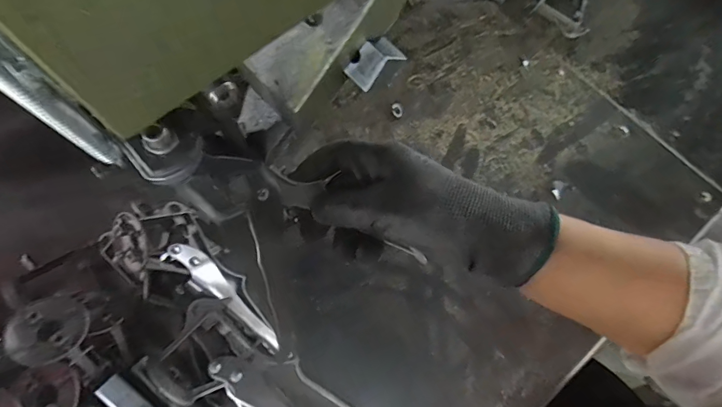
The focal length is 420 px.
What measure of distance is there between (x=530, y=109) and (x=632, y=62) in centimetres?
13.4

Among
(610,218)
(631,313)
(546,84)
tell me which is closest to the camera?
(631,313)

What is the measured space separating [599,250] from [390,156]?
5.45 inches

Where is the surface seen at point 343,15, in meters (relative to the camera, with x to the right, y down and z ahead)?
(-0.007, -0.081, 0.179)

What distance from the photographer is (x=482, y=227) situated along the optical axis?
9.55 inches

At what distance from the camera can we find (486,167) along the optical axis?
0.40 m

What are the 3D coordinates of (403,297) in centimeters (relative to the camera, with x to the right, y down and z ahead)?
(3.7, 8.1, 35.7)

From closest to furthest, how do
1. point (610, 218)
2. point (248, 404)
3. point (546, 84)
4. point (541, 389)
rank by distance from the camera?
point (248, 404)
point (541, 389)
point (610, 218)
point (546, 84)

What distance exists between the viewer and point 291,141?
401mm

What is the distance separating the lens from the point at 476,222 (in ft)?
0.80

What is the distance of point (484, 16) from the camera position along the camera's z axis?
45.9 centimetres

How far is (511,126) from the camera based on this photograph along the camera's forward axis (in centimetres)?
41.6

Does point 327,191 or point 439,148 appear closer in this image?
point 327,191

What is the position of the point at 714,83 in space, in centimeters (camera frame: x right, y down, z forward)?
(37.4, -12.7, 43.9)

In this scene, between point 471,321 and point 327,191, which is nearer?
point 327,191

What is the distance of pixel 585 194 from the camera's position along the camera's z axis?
0.40 m

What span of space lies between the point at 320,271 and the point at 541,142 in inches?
9.85

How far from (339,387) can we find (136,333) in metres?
0.17

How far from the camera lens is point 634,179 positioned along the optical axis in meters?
0.41

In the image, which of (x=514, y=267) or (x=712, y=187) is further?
(x=712, y=187)

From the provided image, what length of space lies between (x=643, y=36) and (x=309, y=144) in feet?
1.28

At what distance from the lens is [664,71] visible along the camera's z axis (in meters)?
0.45

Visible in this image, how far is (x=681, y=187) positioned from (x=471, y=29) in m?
0.26
